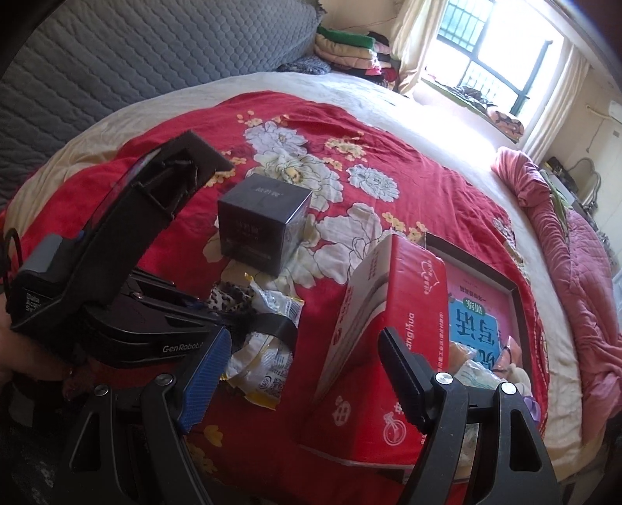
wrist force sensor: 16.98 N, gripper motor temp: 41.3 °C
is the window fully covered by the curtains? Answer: No, the curtains are open and daylight is coming in.
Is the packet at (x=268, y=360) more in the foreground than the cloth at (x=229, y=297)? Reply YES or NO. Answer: YES
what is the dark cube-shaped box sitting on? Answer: It's sitting on the red floral cloth spread over the bed.
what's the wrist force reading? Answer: The wrist force sensor reads 16.98 N.
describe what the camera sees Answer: A bedroom seen past black gripper hardware, with a dark box, a packet, a red carton and an open box of small items on a red floral cloth over a bed.
